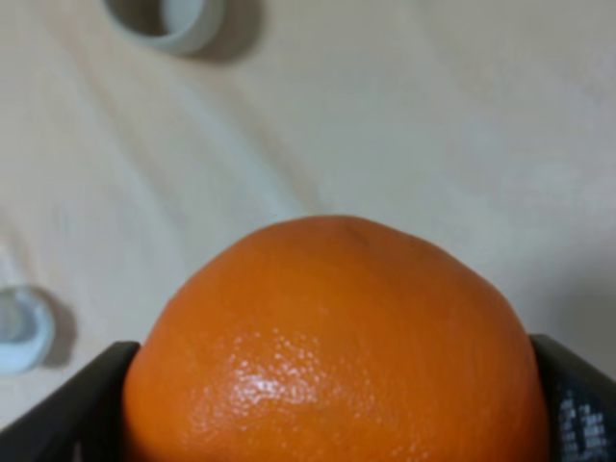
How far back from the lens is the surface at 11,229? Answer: 34.2cm
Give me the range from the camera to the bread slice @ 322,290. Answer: no bread slice in this image
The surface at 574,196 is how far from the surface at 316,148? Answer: 13.7cm
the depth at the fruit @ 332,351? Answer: 7.9cm
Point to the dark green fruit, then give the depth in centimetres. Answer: not in frame
